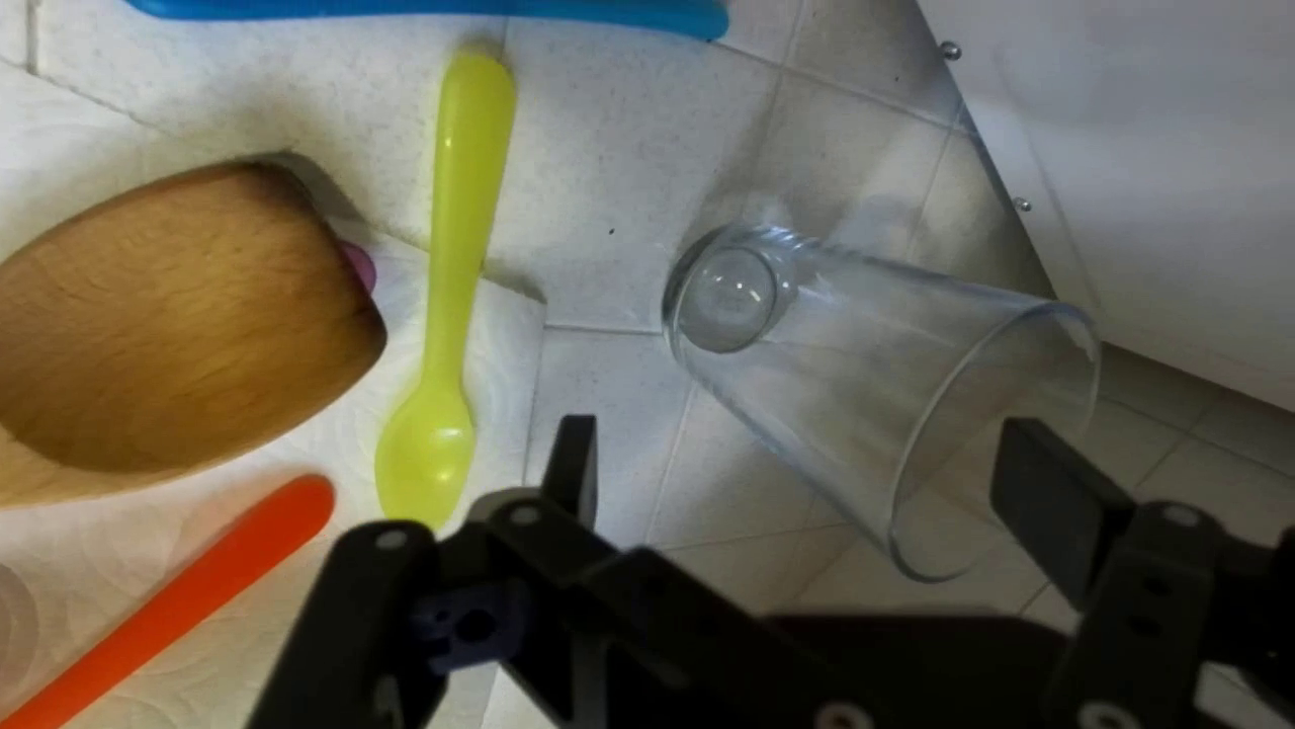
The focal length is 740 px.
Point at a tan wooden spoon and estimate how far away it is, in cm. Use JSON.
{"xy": [183, 324], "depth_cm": 18.8}
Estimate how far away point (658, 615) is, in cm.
8.6
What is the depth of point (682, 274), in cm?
29.2
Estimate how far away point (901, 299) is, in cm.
21.4
